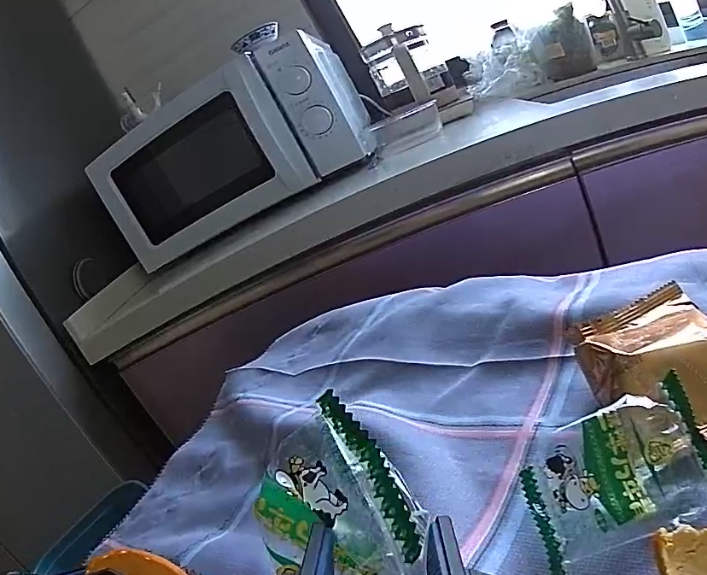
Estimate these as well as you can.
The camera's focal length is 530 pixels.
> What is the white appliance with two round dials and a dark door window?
It is a microwave oven.
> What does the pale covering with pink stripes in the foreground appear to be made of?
It appears to be made of woven fabric.
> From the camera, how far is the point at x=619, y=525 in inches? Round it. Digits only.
6
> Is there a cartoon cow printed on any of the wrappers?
Yes, a cartoon cow is printed on the clear and green wrappers.
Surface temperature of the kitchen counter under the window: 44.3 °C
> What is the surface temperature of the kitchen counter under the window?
44.3 °C
